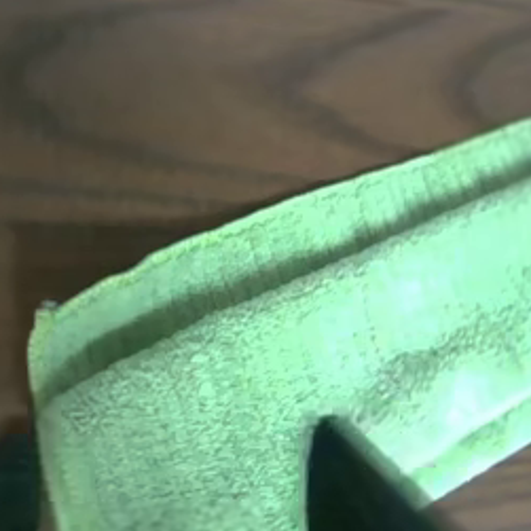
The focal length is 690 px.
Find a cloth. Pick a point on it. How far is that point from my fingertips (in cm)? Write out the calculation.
Where the fingertips would meet: at (161, 450), depth ≈ 9.5 cm
Cloth: at (451, 293), depth ≈ 28.0 cm
Ahead = object depth − fingertip depth = 28.0 − 9.5 = 18.5 cm
Right of the fingertips ≈ 11.7 cm
Down from the fingertips ≈ 0.1 cm
Distance = √(ahead² + right² + down²) = √(18.5² + 11.7² + 0.1²) = 21.9 cm
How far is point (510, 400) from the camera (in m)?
0.28
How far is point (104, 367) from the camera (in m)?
0.23
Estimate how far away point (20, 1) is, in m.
0.25
